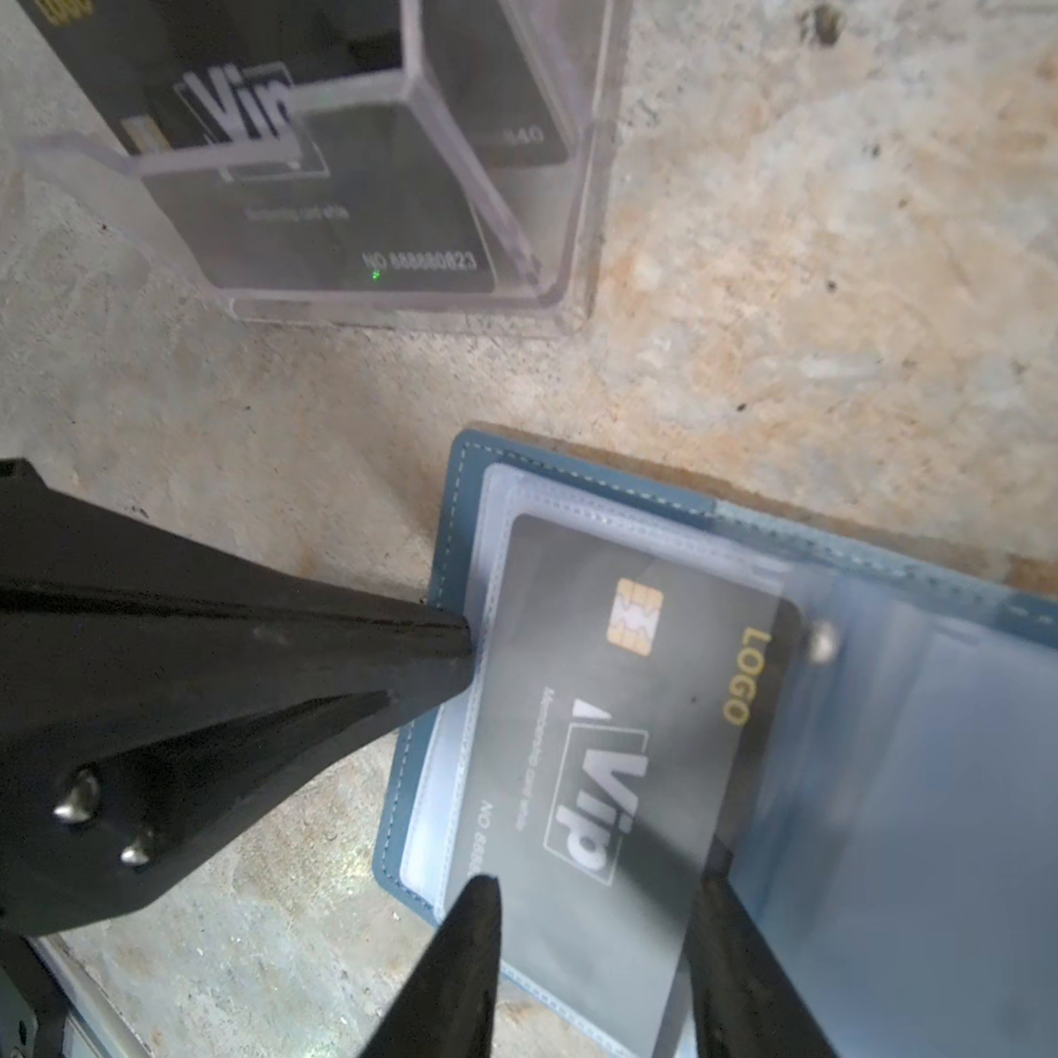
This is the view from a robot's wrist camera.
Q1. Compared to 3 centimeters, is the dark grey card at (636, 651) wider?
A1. Yes

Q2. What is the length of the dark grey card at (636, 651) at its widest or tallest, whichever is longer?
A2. Probably 8.5 centimeters.

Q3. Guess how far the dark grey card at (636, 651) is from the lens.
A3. About 10.3 centimeters.

